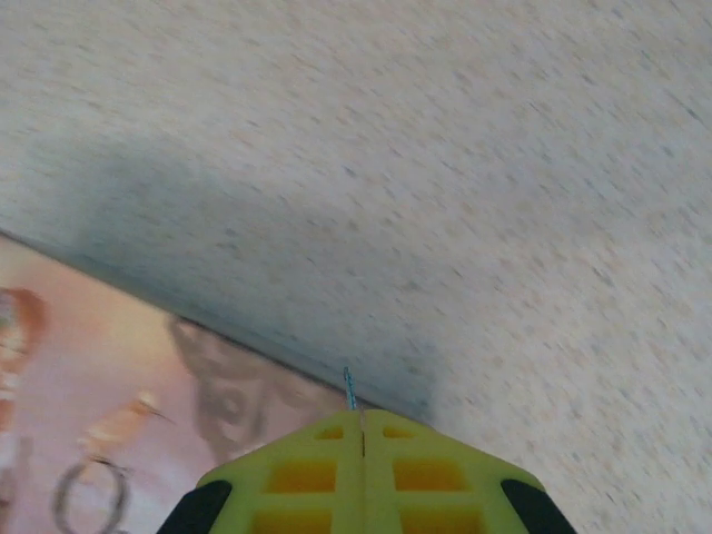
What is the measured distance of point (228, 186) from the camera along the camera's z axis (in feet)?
0.853

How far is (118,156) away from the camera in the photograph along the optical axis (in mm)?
273

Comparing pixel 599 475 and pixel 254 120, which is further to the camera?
pixel 254 120

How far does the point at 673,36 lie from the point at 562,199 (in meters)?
0.118

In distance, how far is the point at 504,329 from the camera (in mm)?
225

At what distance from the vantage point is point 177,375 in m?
0.153

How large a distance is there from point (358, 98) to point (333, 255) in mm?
98

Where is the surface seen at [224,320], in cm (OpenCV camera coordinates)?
(-7.5, 2.8, 24.4)

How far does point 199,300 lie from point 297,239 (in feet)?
0.216

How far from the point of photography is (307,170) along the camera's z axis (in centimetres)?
25.6

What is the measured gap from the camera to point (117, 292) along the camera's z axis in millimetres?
163

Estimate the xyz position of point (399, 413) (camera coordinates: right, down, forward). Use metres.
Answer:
(0.022, 0.073, 0.223)

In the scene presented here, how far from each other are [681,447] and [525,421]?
72mm

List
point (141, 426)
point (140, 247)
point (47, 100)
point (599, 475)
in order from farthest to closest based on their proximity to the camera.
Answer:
point (47, 100), point (140, 247), point (599, 475), point (141, 426)

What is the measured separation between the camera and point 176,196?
26.3 cm

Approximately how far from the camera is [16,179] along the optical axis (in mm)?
279

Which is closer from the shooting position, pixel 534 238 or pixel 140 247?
pixel 534 238
